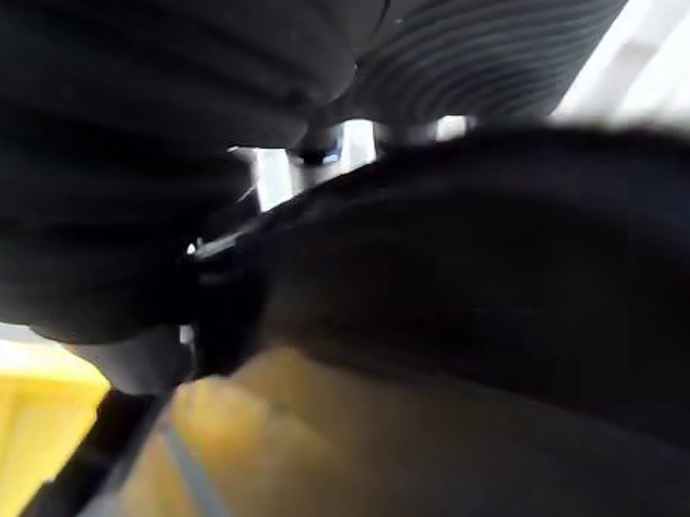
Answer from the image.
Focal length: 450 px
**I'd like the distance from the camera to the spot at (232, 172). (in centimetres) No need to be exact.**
The spot at (232, 172) sits about 6 cm away.

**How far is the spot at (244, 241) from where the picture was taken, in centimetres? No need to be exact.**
About 8 cm from the camera.

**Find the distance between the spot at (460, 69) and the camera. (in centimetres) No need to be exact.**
The spot at (460, 69) sits about 9 cm away.

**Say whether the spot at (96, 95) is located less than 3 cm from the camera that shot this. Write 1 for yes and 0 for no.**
0

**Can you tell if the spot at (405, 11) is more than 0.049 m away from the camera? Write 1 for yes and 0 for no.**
1

